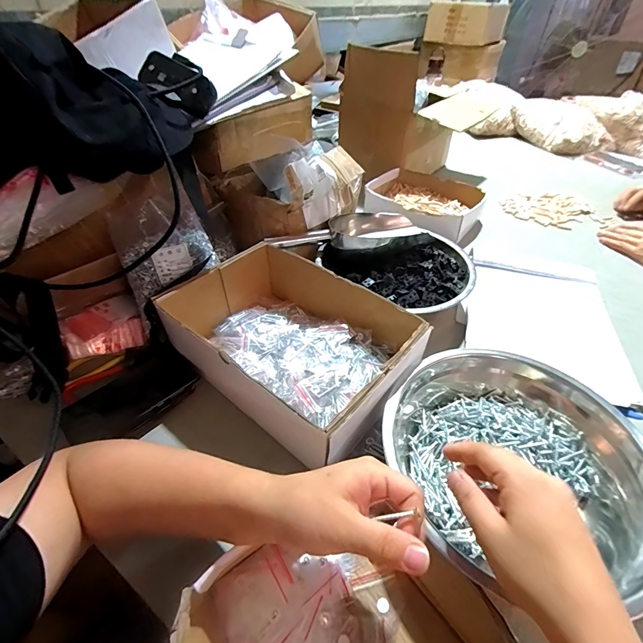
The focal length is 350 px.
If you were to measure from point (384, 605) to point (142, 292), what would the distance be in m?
0.443

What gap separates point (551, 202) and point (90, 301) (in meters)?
0.995

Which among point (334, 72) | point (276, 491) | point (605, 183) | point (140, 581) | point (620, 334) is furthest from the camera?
point (334, 72)

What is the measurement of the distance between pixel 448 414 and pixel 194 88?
1.669ft

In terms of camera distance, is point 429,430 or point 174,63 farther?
point 174,63

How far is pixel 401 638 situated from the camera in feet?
0.930

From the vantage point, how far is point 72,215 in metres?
0.363

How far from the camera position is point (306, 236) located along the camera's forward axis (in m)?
0.560

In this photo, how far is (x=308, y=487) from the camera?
24.8 cm

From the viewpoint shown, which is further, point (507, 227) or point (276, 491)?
point (507, 227)

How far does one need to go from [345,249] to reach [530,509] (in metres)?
0.437

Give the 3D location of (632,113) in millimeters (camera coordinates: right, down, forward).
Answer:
(956, -640, 1064)

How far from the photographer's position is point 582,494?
0.351 m

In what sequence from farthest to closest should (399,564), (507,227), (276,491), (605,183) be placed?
(605,183) → (507,227) → (276,491) → (399,564)

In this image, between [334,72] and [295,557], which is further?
[334,72]

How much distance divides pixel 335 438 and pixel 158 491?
0.495ft

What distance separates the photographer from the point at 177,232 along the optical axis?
1.599ft

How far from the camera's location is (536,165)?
3.461 feet

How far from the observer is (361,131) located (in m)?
0.868

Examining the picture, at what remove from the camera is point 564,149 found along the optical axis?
111.5cm

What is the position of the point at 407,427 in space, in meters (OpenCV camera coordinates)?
(0.100, 0.124, 0.405)

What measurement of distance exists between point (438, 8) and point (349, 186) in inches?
47.68

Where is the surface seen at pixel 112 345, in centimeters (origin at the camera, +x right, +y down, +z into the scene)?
(-28.9, 3.3, 47.9)
